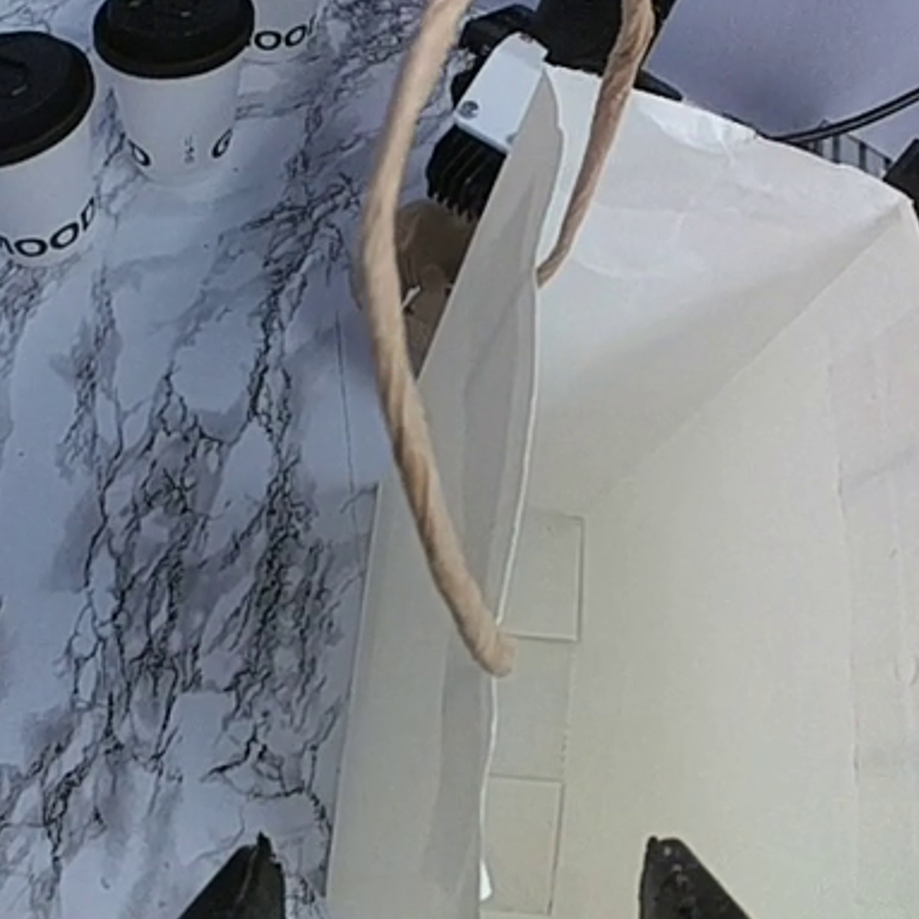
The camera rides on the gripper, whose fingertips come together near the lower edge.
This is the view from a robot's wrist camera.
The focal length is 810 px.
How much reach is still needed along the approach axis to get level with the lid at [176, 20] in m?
0.362 m

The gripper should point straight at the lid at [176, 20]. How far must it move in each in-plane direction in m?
Left: 0.147 m, up: 0.145 m

